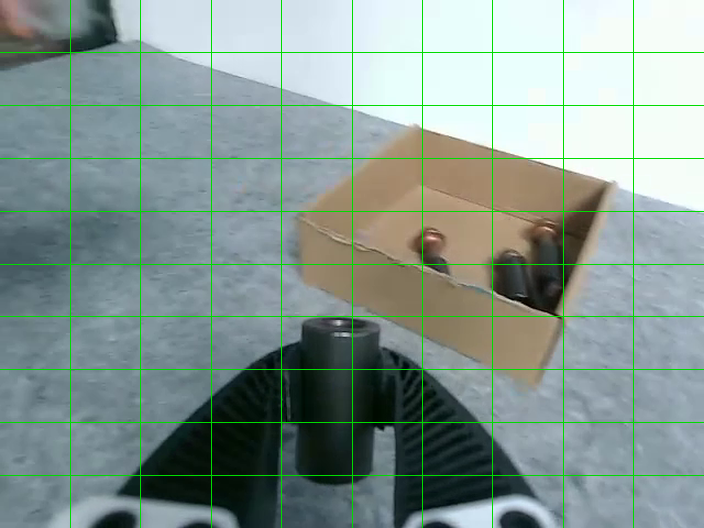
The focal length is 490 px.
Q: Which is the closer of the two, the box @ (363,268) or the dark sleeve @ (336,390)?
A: The dark sleeve.
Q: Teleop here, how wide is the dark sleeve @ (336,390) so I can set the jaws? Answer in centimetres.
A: 2.3 cm.
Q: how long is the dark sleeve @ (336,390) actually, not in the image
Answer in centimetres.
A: 3.9 cm.
